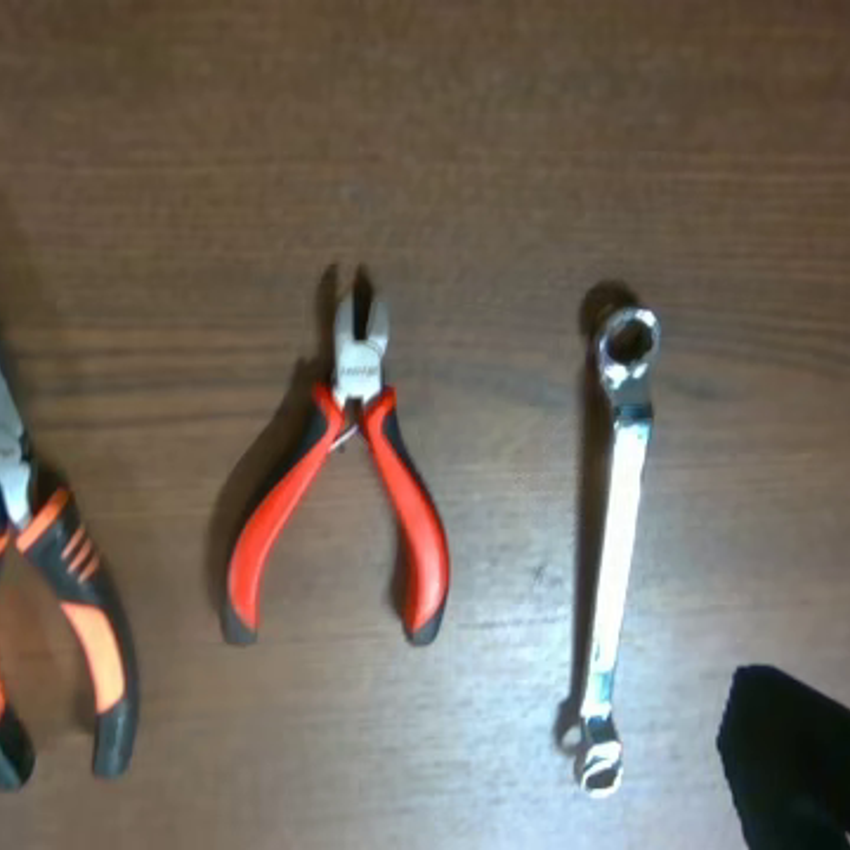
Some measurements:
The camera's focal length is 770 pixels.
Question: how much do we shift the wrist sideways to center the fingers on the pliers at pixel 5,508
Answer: Left 9.3 centimeters.

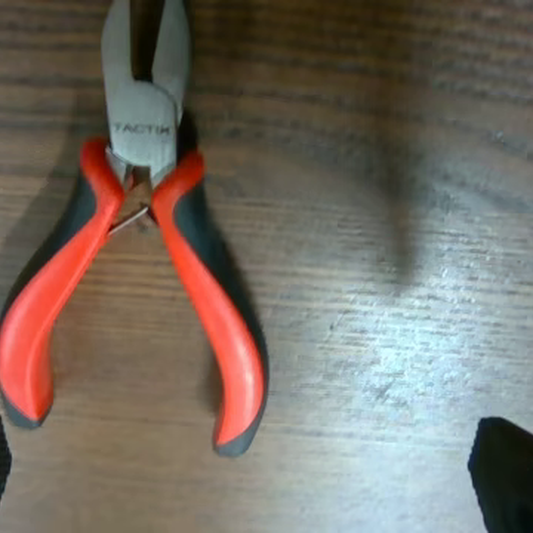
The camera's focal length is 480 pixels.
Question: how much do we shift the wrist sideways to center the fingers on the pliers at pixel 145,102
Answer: Left 1.6 centimeters.

